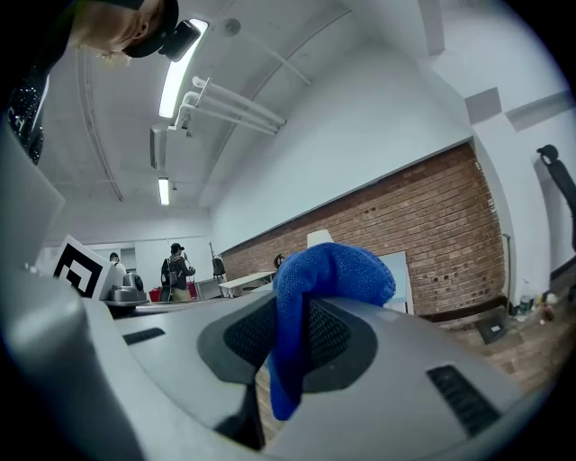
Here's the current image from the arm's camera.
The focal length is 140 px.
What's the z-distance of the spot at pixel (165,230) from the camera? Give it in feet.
about 10.8 feet

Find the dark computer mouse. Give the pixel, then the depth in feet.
I can't tell, because I don't see any dark computer mouse.

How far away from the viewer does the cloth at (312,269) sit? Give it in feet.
about 0.3 feet

